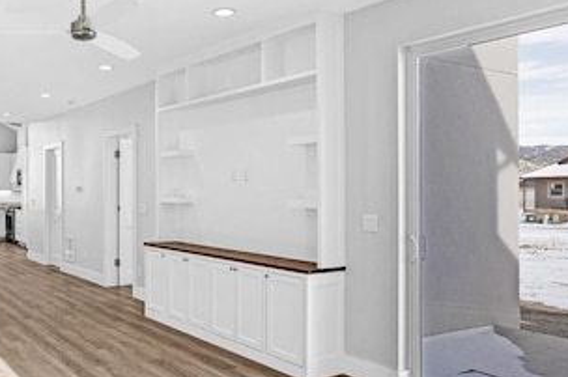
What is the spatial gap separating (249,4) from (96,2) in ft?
3.53

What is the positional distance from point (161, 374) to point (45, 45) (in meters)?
2.96

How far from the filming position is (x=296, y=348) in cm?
427

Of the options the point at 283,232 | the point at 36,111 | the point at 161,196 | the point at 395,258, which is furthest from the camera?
the point at 36,111

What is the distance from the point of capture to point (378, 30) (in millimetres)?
4215

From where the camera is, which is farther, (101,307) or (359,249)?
(101,307)

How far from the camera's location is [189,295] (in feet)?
17.3

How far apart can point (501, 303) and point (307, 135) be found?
1828mm

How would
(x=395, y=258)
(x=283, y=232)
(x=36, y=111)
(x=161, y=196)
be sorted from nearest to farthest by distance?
(x=395, y=258)
(x=283, y=232)
(x=161, y=196)
(x=36, y=111)

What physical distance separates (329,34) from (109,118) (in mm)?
4059

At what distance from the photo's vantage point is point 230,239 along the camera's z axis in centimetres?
554

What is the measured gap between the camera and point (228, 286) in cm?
486

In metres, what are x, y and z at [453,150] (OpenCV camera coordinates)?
(1.03, -0.25, 3.96)

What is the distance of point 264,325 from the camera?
4.52 metres

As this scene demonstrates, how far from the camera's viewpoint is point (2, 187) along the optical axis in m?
13.3

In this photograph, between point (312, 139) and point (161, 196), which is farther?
point (161, 196)

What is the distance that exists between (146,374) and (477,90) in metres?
2.93

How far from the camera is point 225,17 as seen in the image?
14.3 ft

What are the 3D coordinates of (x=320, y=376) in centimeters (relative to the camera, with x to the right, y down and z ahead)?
(23, 134, 426)

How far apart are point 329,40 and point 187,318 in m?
2.75

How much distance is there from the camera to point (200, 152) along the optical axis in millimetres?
5889

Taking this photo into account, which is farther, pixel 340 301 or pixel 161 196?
pixel 161 196

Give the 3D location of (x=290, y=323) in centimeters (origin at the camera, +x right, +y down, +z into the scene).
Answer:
(2, 99, 433)
